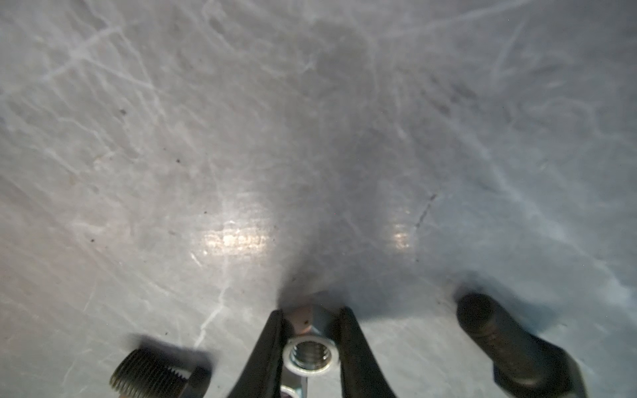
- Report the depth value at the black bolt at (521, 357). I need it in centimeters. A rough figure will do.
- 8 cm
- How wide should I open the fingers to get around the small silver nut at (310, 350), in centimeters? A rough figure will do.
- 2 cm
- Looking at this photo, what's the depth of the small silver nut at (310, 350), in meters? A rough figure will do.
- 0.09 m
